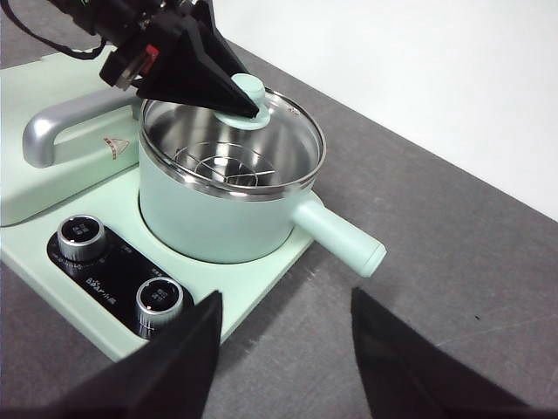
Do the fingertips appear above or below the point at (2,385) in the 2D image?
above
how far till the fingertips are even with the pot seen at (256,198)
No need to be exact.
approx. 0.17m
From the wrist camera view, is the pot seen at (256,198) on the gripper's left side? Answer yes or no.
yes
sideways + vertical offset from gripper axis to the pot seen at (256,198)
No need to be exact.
0.02m to the left; 0.03m down
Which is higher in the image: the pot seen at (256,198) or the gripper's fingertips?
the pot seen at (256,198)
